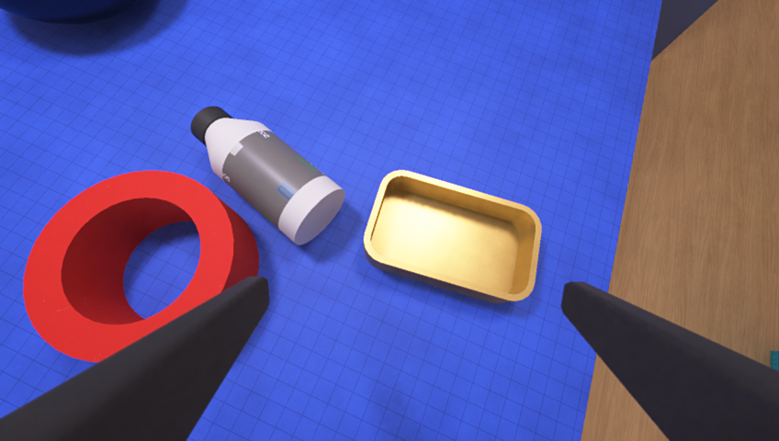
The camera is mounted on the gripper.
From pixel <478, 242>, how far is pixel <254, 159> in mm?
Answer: 175
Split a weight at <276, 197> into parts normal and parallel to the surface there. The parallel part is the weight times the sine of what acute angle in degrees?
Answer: 29
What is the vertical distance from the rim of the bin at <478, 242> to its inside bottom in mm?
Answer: 26
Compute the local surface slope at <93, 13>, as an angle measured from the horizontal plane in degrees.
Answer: 60
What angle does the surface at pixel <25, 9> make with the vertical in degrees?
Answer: 11
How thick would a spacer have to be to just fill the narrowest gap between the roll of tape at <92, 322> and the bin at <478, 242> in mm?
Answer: 80
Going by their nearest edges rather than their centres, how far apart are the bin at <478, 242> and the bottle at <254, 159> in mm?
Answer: 24
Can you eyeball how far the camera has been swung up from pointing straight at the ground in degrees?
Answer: 19
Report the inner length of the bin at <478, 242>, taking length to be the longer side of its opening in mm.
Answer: 114
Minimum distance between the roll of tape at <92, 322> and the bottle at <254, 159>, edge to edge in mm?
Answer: 11
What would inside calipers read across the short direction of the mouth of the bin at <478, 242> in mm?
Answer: 64
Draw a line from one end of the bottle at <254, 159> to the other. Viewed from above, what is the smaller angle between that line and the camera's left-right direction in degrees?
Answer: 40
